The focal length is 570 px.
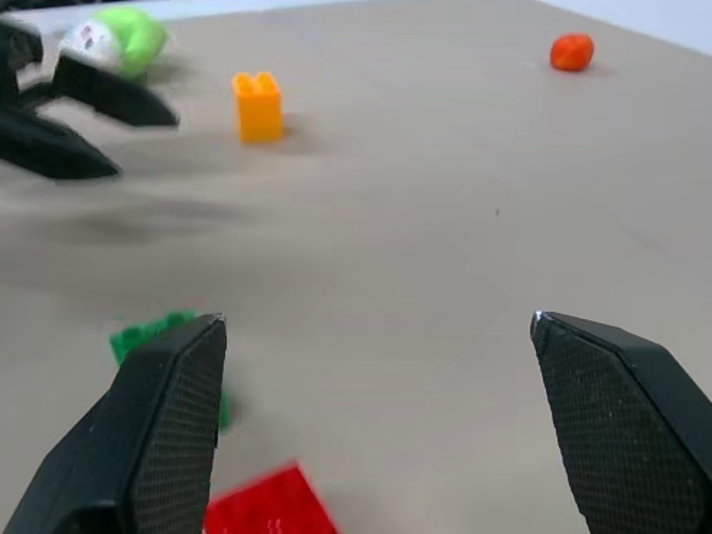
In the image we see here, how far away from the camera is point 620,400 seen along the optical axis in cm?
7.5

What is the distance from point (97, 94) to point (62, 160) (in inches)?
2.83

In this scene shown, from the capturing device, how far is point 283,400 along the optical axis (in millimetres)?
221

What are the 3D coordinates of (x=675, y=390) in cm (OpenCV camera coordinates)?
(3.9, 1.5, 7.1)

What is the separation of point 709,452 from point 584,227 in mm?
294

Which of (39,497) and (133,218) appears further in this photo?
(133,218)

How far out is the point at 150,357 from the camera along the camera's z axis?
0.249 ft

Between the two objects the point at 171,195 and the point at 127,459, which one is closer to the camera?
the point at 127,459

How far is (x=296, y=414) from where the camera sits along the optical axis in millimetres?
216

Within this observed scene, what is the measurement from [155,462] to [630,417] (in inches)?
2.26

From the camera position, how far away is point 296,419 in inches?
8.43

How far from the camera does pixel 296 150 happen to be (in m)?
0.40

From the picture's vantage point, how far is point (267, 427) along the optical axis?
0.21 meters

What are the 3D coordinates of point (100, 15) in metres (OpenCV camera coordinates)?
(-0.218, -0.215, 0.479)

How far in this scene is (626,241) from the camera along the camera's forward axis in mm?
328

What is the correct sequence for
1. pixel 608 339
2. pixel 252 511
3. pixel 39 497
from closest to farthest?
pixel 39 497
pixel 608 339
pixel 252 511

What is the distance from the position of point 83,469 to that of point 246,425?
156 mm

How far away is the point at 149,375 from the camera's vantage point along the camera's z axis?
2.84 inches

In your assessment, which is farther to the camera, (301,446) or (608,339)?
(301,446)

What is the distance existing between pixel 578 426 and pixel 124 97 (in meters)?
0.31

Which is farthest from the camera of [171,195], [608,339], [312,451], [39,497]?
[171,195]

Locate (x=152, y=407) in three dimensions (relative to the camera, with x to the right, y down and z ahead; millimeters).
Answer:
(-24, 17, 66)

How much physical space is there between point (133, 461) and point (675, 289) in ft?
0.98
